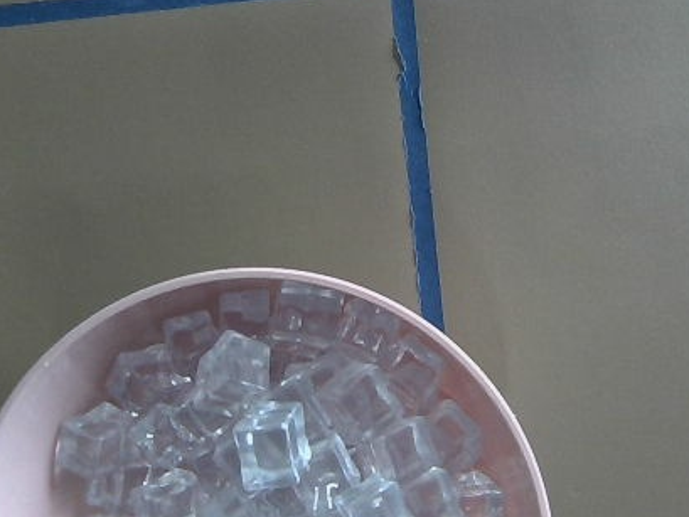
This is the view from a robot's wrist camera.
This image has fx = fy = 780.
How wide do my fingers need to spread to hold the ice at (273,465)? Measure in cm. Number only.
2.6
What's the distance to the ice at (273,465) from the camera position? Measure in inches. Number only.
11.0
